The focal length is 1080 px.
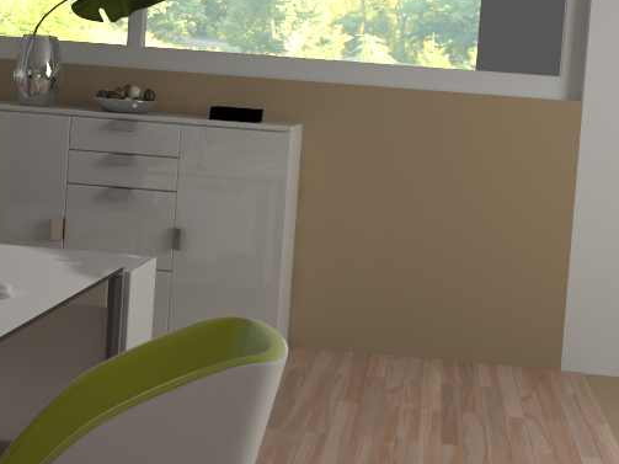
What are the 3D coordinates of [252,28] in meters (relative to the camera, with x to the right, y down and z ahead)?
(-0.28, -1.00, 5.31)

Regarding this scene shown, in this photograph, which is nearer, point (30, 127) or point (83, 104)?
point (30, 127)

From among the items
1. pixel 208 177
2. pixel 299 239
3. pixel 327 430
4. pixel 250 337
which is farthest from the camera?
pixel 299 239

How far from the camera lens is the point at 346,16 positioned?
5.25m

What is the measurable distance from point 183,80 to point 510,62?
1.59 meters

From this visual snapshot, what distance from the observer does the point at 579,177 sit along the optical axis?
5110 mm

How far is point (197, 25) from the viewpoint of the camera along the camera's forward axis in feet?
17.5

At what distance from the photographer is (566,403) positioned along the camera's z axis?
4716 millimetres

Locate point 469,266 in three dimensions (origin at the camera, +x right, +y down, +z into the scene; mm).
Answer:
(775, 165, 5233)

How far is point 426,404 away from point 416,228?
3.23 feet

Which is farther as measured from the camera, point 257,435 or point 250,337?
point 250,337

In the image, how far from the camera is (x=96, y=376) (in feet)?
7.64

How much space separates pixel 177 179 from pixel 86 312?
60.3 inches

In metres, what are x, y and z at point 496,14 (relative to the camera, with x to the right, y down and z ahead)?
(0.91, -1.06, 5.16)

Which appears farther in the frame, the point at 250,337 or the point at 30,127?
the point at 30,127

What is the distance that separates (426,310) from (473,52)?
1.28 m

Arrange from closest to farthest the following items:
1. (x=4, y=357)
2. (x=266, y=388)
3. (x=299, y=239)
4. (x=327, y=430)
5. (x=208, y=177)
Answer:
1. (x=266, y=388)
2. (x=4, y=357)
3. (x=327, y=430)
4. (x=208, y=177)
5. (x=299, y=239)

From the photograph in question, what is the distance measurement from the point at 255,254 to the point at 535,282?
136 cm

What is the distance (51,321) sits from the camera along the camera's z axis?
3.53 metres

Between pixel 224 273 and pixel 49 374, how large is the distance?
1528 millimetres

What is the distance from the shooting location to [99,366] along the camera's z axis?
7.66 feet

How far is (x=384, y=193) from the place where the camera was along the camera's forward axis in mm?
5234

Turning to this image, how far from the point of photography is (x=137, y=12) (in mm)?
5352
